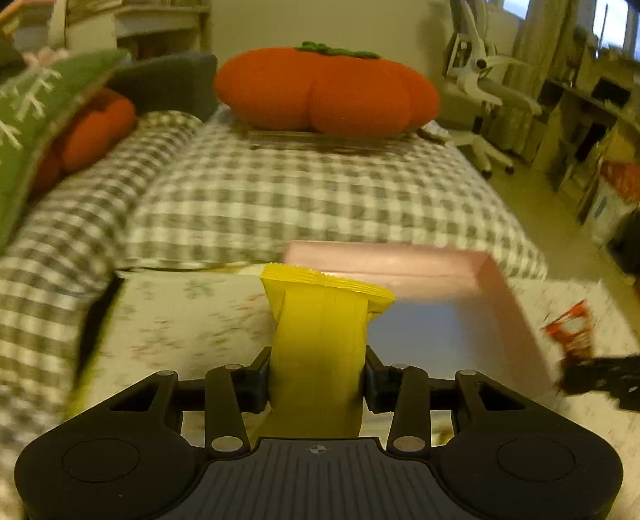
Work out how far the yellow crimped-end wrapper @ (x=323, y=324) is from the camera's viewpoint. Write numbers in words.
thirteen centimetres

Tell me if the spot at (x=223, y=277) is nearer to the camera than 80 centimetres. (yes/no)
yes

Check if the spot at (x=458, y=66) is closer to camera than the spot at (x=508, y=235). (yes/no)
no

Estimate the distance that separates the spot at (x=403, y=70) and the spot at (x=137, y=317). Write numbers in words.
fifty-one centimetres

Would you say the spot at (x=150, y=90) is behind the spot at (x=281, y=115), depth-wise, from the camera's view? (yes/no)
yes

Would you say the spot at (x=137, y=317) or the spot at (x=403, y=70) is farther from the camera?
the spot at (x=403, y=70)

